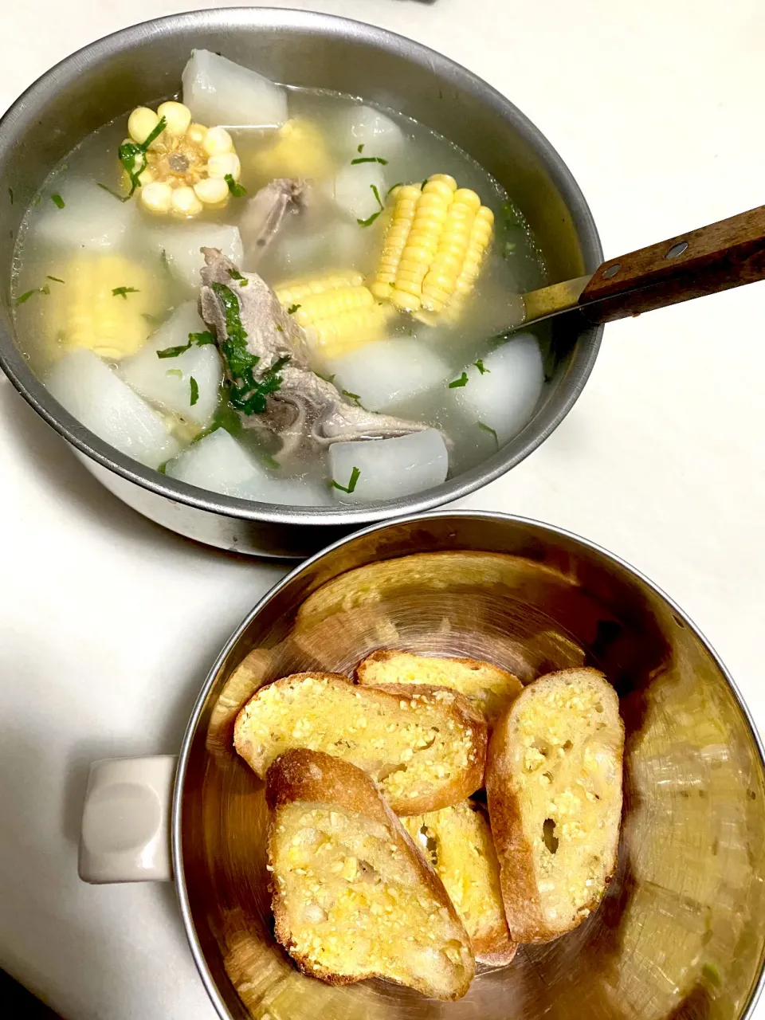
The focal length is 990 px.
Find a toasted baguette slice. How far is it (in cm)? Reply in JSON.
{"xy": [556, 802], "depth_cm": 29.9}
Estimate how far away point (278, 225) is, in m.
0.401
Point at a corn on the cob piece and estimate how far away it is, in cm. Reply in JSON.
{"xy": [432, 246], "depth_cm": 39.1}
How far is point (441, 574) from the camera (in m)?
0.321
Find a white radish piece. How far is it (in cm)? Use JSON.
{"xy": [239, 473], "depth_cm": 34.4}
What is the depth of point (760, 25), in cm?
51.8
